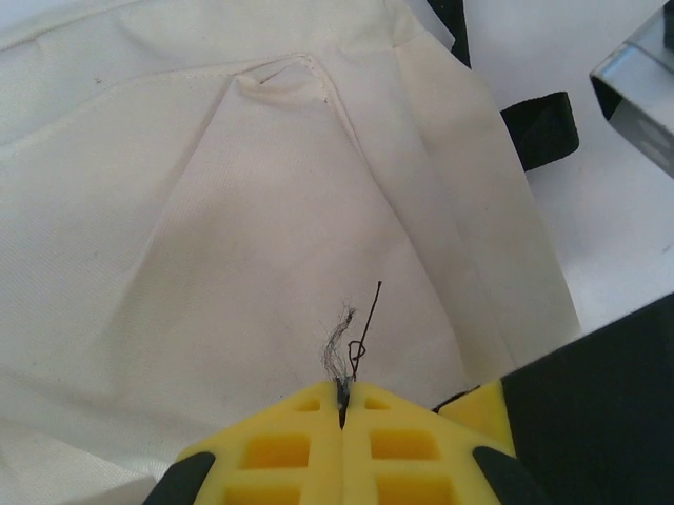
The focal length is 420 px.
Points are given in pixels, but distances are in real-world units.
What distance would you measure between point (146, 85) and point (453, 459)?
0.718 ft

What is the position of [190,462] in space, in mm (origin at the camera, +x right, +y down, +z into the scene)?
(-22, 31, 61)

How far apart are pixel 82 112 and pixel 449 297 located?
0.204 metres

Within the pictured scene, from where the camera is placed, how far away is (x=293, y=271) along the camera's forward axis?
0.200 meters

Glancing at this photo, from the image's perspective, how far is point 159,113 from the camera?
20.6cm

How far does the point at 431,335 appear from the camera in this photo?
7.77 inches

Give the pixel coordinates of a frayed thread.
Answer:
(331, 342)

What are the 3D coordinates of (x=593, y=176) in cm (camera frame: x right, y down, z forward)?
(14.5, -4.3, 23.2)

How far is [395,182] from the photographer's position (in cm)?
21.6

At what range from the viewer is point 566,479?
76 mm

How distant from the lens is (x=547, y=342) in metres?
0.216

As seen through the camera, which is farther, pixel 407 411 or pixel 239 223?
pixel 239 223

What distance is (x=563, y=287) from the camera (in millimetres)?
222

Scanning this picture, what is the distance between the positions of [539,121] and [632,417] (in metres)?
0.191

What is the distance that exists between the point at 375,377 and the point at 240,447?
131 millimetres

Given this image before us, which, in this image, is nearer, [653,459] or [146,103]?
[653,459]

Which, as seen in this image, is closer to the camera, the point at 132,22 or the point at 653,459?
the point at 653,459

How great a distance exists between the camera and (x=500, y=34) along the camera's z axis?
24.8cm
